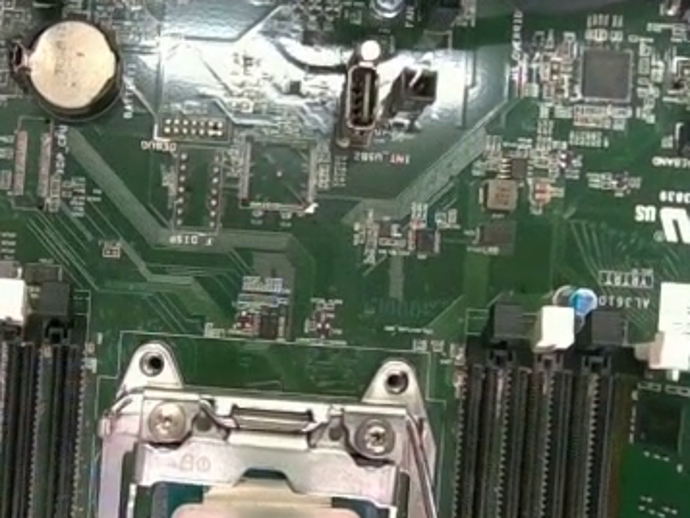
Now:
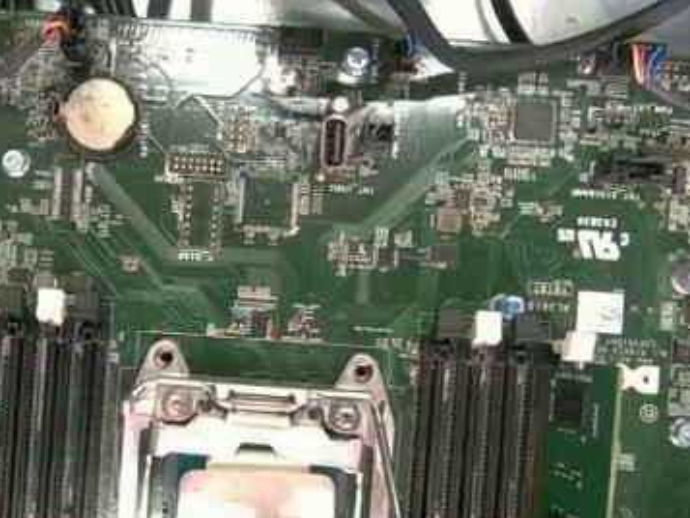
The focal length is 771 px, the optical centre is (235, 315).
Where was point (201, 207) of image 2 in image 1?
[198, 180]
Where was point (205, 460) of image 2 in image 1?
[203, 491]
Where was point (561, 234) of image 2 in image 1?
[640, 213]
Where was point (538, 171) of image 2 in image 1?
[611, 135]
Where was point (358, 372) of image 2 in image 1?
[390, 382]
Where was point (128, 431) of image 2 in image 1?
[108, 455]
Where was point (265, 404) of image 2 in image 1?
[277, 422]
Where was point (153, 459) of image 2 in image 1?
[138, 488]
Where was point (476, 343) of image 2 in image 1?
[541, 346]
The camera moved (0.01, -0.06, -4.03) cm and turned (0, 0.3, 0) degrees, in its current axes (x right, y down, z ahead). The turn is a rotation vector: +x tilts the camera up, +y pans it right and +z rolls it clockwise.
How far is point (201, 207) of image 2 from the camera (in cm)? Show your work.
In image 1: (198, 180)
Lens distortion: small
Corrected for the turn = (198, 180) rotated by (0, -0.3, 0) degrees = (194, 180)
Parallax in y = 180 - 207 = -27 px
Pixels from centre = 180 - 315 = -135 px
Depth = (focal length · move down - pixels from centre · move ahead) / parallax = (771 · (-0.06) - (-135) · (-4.03)) / (-27) = (-46.26 - 544.05) / (-27) = -590.31 / (-27) = 21.9 cm
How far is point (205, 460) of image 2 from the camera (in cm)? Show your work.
In image 1: (203, 491)
Lens distortion: small
Corrected for the turn = (203, 491) rotated by (0, -0.3, 0) degrees = (199, 491)
Parallax in y = 491 - 460 = 31 px
Pixels from centre = 491 - 315 = 176 px
Depth = (focal length · move down - pixels from centre · move ahead) / parallax = (771 · (-0.06) - 176 · (-4.03)) / 31 = (-46.26 - (-709.28)) / 31 = 663.02 / 31 = 21.4 cm
